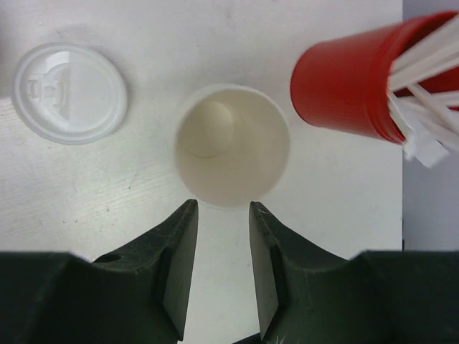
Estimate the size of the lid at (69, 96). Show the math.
Real size ≈ 9.2 cm
Edges: (59, 142), (81, 46)
Apparent size = sqrt((81 - 59)^2 + (142 - 46)^2) = 98 px
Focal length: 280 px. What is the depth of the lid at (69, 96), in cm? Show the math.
Distance = focal length * real size / apparent size = 280 * 9.2 / 98 = 26.3 cm
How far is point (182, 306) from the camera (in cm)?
10.3
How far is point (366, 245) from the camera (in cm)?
46.0
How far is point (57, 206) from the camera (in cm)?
31.1
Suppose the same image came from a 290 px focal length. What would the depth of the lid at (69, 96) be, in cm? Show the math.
Distance = focal length * real size / apparent size = 290 * 9.2 / 98 = 27.2 cm
